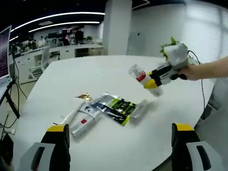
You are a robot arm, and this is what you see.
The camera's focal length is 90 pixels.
Q: Between the white tube at (84,122) and the spot at pixel (167,100), which is nearer the lens?
A: white tube at (84,122)
Q: Between the spot at pixel (107,49) and the spot at pixel (180,21), which is nearer the lens?
A: spot at pixel (180,21)
Q: Between the spot at pixel (116,14) and the spot at pixel (193,75), which is nearer the lens?
A: spot at pixel (193,75)
Q: Between the spot at pixel (103,42) and the spot at pixel (170,146), which is nearer the lens?
A: spot at pixel (170,146)
